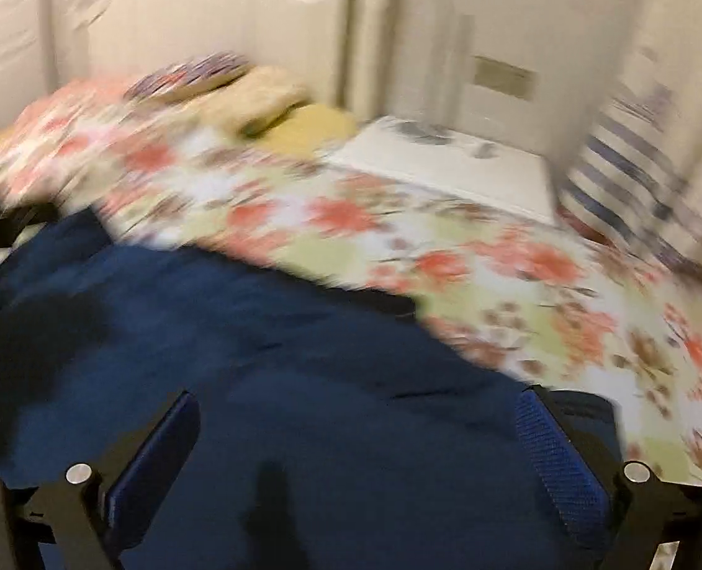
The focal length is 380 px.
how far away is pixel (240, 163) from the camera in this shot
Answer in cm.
46.6 centimetres, roughly.
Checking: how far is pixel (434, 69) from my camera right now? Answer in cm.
It's about 94.4 centimetres away.
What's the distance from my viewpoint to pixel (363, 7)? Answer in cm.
The camera is 84.9 centimetres from pixel (363, 7).
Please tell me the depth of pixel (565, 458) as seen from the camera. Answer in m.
That's 0.075 metres.
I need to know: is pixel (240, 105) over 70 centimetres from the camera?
Yes.
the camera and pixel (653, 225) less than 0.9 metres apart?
Yes.
